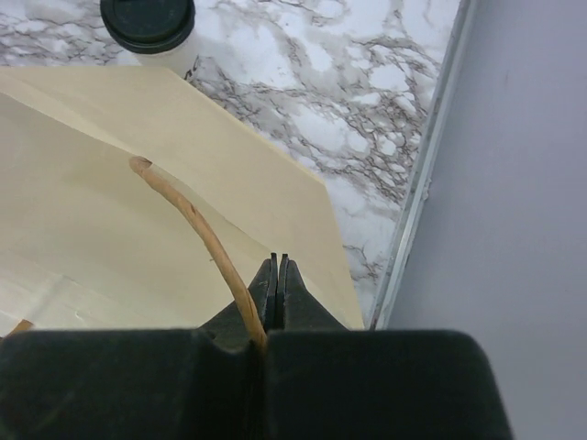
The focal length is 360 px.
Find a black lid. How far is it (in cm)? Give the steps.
Position in the image: (145, 27)
Edge pixels: (105, 27), (193, 27)
Size in the image = 193 - 105 = 88 px
Physical size ≈ 8.2 cm
Distance from the camera = focal length × physical size / size in the image = 360 × 8.2 / 88 = 33.5 cm
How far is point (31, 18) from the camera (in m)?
0.437
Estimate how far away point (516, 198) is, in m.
0.368
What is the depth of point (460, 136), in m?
0.504
